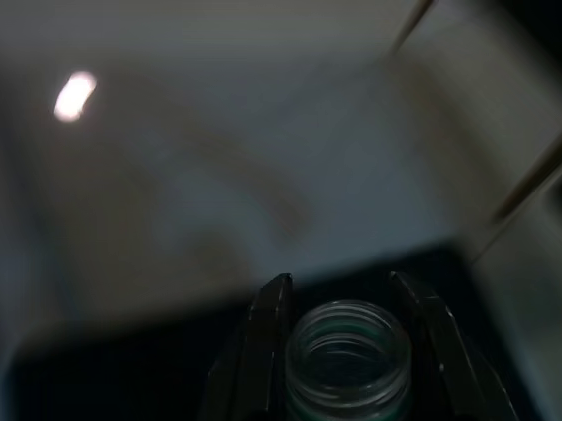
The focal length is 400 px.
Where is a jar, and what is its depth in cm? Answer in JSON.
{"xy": [347, 347], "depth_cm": 9.4}
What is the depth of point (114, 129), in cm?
85.5
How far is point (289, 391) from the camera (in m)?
0.08
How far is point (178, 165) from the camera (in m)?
0.87
